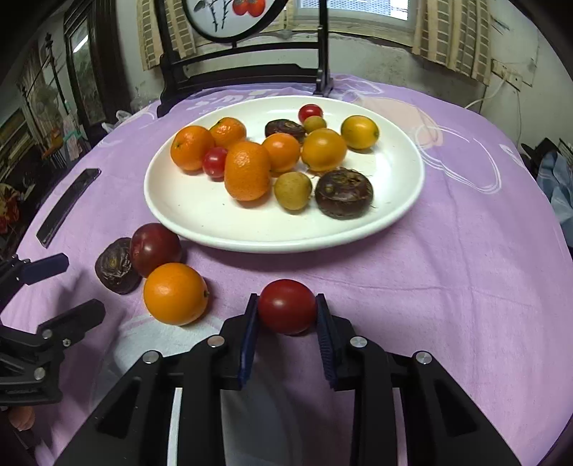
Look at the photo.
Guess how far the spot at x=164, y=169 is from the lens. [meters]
0.183 m

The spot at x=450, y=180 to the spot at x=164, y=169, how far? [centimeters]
29.5 cm

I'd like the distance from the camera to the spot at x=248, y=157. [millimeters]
140 mm

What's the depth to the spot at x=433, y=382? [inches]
2.0 in

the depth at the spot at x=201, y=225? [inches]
6.1 in

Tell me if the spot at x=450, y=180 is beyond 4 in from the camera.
Yes

